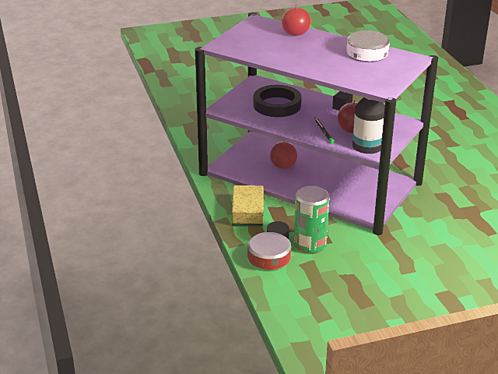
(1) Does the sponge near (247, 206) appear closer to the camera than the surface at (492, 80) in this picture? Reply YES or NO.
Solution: YES
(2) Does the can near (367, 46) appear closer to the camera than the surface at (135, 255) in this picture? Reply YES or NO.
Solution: YES
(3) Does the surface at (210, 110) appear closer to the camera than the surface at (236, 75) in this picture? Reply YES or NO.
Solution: YES
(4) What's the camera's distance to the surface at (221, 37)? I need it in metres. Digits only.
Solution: 1.93
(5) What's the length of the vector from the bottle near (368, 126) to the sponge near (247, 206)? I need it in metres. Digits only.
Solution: 0.30
